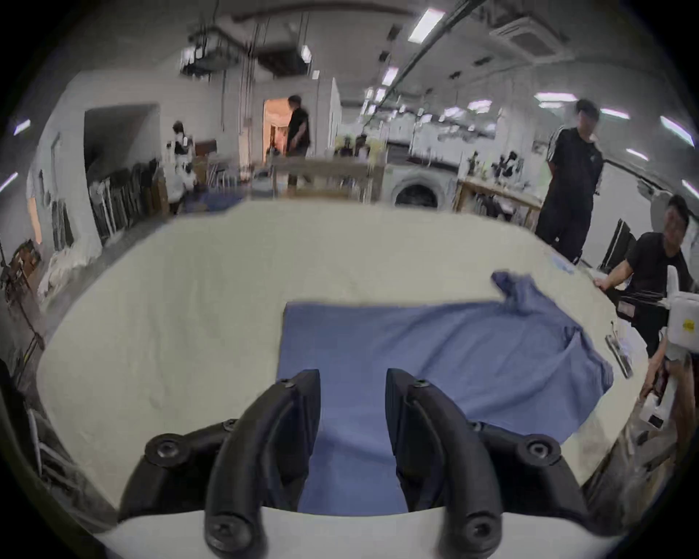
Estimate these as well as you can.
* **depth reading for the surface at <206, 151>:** 350.0 centimetres
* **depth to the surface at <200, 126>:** 325.9 centimetres
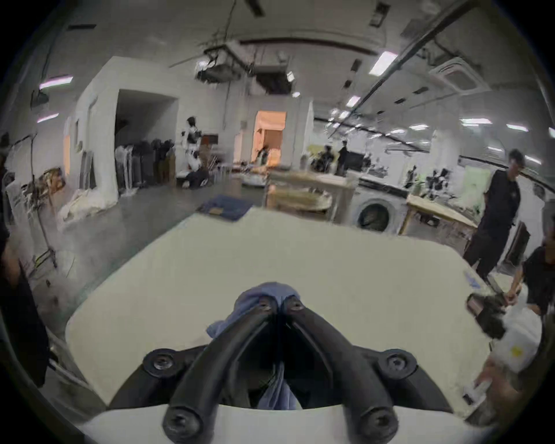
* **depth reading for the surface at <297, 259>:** 65.0 centimetres
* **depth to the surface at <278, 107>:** 521.9 centimetres
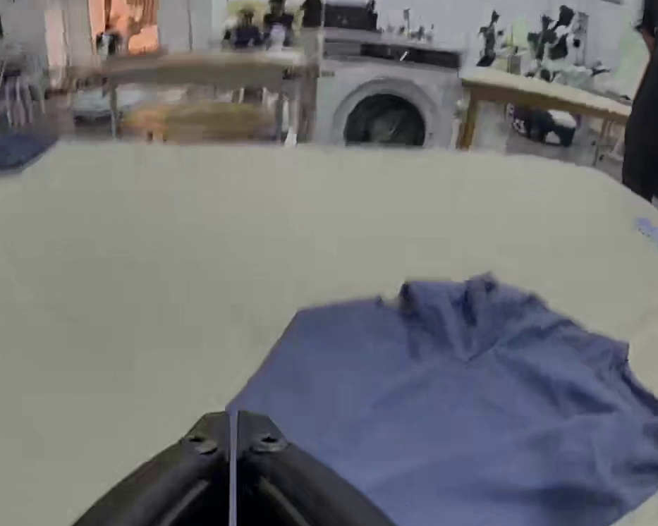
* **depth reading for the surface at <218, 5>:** 546.6 centimetres
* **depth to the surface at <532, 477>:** 29.2 centimetres
